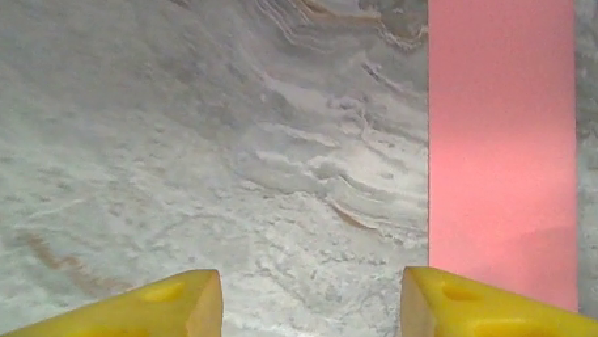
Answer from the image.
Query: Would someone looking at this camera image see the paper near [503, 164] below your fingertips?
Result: No.
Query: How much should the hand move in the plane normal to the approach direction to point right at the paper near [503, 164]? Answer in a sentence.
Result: You'd move 9.3 cm to the right and 6.0 cm down.
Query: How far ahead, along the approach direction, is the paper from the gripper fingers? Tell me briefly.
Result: 14.0 cm forward.
